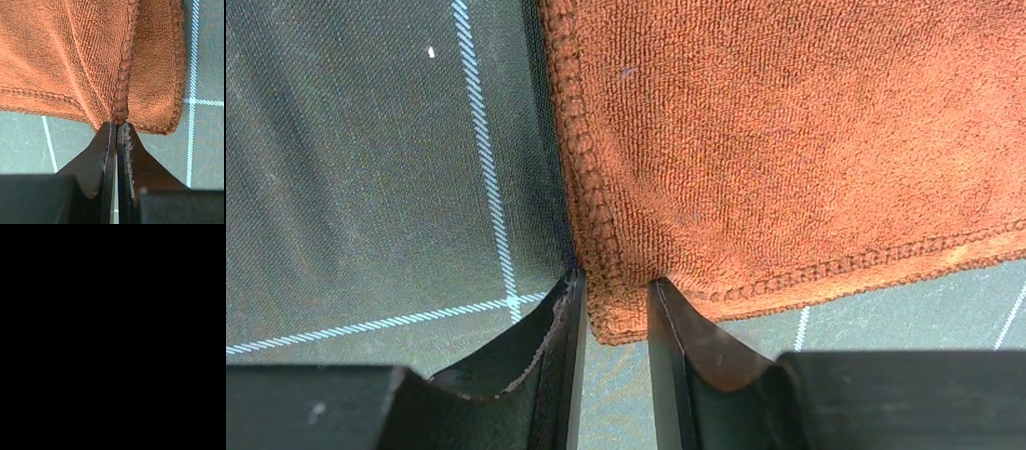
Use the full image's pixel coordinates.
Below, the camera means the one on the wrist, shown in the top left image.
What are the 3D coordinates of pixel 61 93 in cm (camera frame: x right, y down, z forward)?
(-3.2, -1.2, 20.0)

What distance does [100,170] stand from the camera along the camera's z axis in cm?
8.8

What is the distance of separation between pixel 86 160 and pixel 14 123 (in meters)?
0.161

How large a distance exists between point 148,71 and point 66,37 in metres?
0.048

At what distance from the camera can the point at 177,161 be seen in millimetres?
209

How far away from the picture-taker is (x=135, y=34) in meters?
0.143

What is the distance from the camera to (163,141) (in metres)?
0.203

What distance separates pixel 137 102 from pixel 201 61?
42 mm

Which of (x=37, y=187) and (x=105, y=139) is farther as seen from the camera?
(x=105, y=139)

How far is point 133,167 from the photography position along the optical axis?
0.091m

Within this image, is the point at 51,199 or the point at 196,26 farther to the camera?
the point at 196,26

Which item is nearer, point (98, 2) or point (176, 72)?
point (98, 2)

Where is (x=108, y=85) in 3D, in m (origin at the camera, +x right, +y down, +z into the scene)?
(-0.002, -0.013, 0.148)

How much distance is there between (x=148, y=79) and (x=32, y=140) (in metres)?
0.118

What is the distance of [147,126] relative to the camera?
0.616ft

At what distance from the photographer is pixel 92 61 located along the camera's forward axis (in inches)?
5.75

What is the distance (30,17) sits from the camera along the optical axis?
17.6 cm
